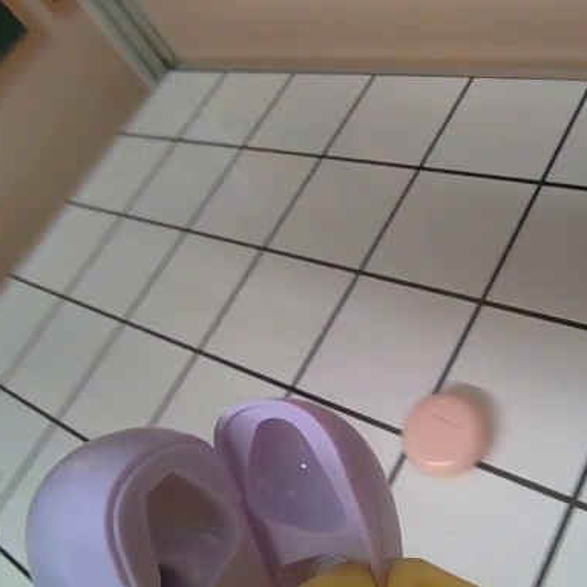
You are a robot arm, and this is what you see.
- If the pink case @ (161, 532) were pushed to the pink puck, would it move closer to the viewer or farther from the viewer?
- farther
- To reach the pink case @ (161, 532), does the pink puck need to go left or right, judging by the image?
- left
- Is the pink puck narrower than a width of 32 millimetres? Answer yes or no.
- no
